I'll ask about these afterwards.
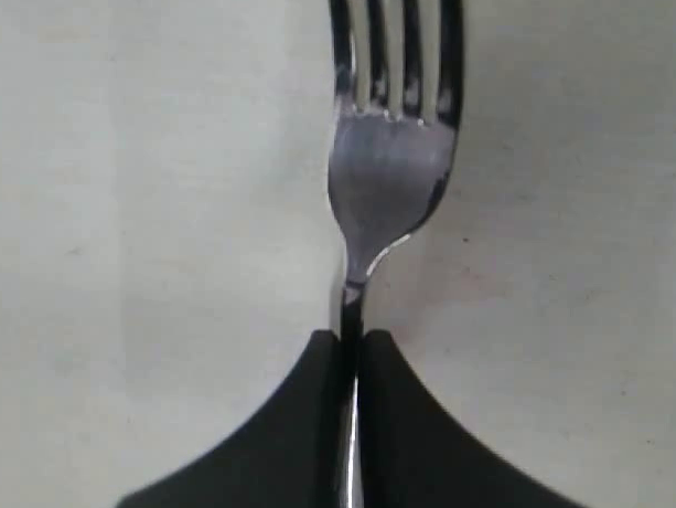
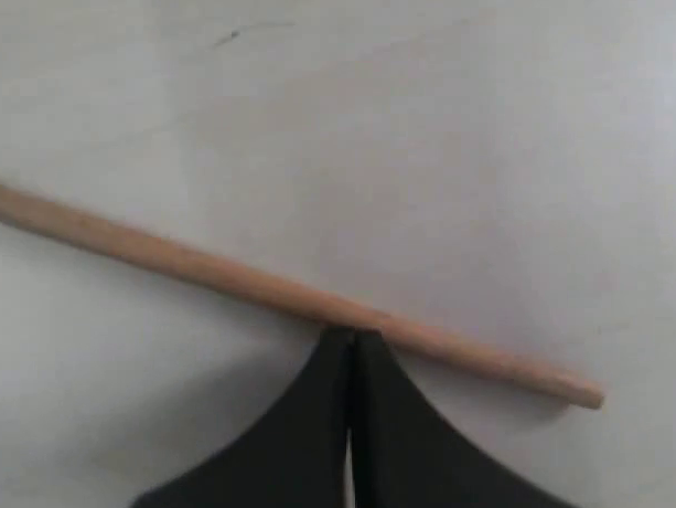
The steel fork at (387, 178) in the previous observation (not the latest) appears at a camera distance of 105mm.
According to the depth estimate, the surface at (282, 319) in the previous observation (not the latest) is 135mm from the camera.
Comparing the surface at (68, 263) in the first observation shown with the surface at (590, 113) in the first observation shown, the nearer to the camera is the surface at (590, 113) in the first observation shown.
